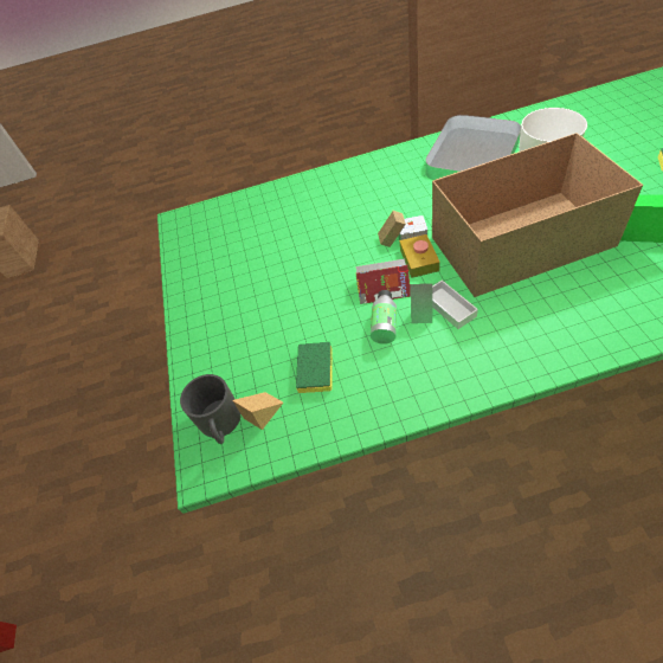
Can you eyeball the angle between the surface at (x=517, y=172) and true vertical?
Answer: 0°.
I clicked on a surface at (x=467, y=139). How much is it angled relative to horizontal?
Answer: 0°.
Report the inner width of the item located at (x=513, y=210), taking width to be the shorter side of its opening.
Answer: 209mm.
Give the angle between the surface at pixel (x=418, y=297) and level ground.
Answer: 71°.
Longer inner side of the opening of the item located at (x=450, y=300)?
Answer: 105mm.
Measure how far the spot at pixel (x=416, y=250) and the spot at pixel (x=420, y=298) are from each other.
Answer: 163mm.
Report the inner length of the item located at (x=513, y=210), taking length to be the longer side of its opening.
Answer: 342mm.
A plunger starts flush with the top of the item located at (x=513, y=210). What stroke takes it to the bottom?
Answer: 161mm.
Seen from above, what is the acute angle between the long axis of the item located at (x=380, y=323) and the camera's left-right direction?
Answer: 84°.
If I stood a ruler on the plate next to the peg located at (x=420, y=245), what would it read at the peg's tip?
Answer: 10mm.
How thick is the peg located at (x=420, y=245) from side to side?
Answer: 33mm.
